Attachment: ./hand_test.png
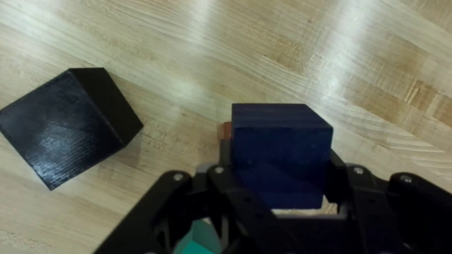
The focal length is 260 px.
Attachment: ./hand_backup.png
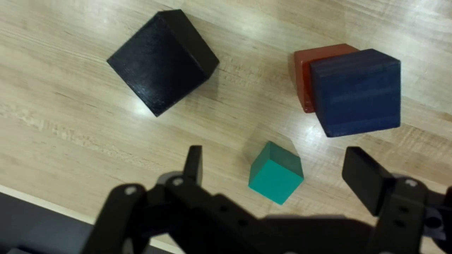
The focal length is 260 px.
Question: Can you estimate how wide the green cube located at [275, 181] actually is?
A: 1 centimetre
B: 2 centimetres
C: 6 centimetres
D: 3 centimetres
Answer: C

